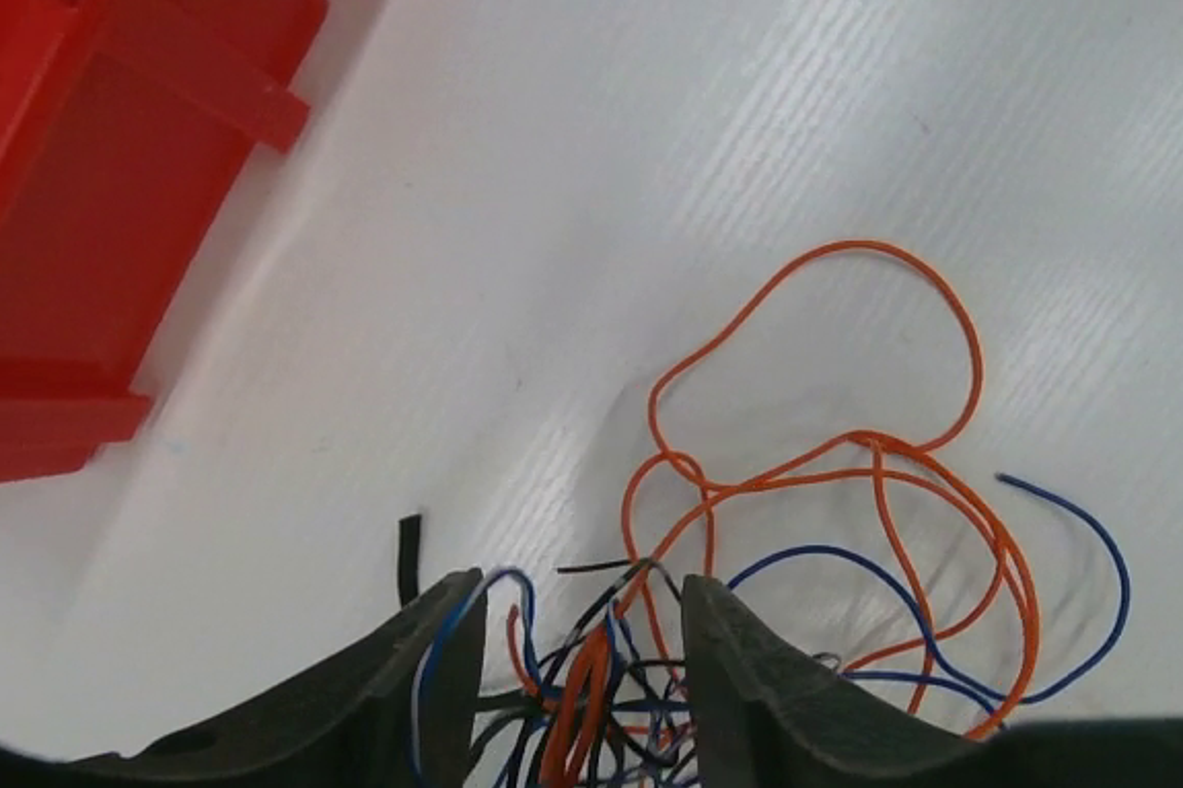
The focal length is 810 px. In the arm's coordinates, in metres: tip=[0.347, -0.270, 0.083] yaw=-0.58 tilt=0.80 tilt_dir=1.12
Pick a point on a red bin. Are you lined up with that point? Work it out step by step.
Red bin: pixel (116, 116)
Going straight down, the gripper lands at: (623, 536)
Offset right in the picture ≈ -0.096 m
Offset up in the picture ≈ 0.092 m
Picture right, in the arm's axes = (cos(yaw), sin(yaw)) = (cos(-0.58), sin(-0.58)) = (0.836, -0.548)
Picture up, in the arm's axes = (-sin(yaw), cos(yaw)) = (0.548, 0.836)
Move = offset right × picture right + offset up × picture up = -0.096 × (0.836, -0.548) + 0.092 × (0.548, 0.836) = (-0.030, 0.130) m
Target = tip + move = (0.347, -0.270) + (-0.030, 0.130) = (0.317, -0.140) m
Length of the move = √((-0.030)² + 0.130²) = 0.133 m
Lined up (within 0.02 m)? 0.133 ≥ 0.02, so no
